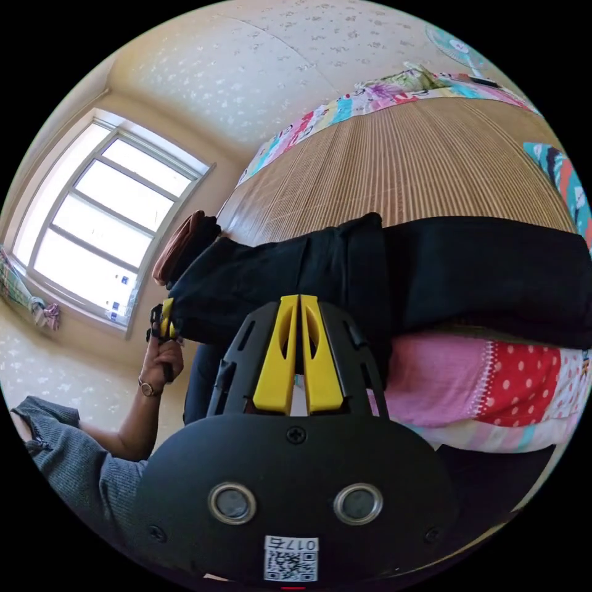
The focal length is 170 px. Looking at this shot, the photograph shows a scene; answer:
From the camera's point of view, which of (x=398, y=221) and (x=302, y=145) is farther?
(x=302, y=145)

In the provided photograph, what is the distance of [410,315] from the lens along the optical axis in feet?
0.47

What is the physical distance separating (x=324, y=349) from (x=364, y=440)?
0.04m

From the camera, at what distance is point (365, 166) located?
29.8 centimetres

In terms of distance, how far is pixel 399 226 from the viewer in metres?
0.19

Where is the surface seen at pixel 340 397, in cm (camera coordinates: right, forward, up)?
(1.7, 6.1, -3.7)

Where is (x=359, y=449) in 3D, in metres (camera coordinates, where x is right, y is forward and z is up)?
(0.019, 0.039, -0.044)

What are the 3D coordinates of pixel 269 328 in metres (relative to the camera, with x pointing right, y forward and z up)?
(-0.015, 0.091, -0.014)

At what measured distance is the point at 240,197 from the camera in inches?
33.96

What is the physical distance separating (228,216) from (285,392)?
100.6 centimetres

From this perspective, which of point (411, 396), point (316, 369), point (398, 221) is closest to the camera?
point (316, 369)

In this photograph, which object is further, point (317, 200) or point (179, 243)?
point (179, 243)

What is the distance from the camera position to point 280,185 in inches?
21.33

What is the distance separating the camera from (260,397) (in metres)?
0.06

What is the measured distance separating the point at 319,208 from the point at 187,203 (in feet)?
5.29

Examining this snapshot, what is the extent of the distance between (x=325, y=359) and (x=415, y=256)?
0.516 feet

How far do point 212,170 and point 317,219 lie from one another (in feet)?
5.89

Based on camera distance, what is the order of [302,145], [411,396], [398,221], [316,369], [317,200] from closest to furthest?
1. [316,369]
2. [411,396]
3. [398,221]
4. [317,200]
5. [302,145]

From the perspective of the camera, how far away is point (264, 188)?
637 millimetres

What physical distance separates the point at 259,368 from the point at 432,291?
0.16 metres

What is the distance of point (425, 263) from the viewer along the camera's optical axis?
0.15 metres

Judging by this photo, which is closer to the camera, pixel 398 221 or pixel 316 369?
pixel 316 369

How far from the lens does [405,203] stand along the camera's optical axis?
209 millimetres
